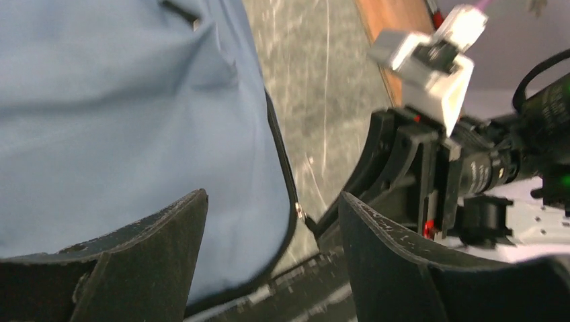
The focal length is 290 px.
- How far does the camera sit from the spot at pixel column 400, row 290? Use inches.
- I'd say 2.8 inches.
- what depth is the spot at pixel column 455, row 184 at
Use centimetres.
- It's about 20.2 centimetres away.
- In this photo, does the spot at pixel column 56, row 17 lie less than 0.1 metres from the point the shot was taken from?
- no
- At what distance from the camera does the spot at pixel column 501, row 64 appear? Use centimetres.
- About 64.7 centimetres from the camera.
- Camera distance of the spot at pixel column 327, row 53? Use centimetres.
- It's about 49.0 centimetres away.
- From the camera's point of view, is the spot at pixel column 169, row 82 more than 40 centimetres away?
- no
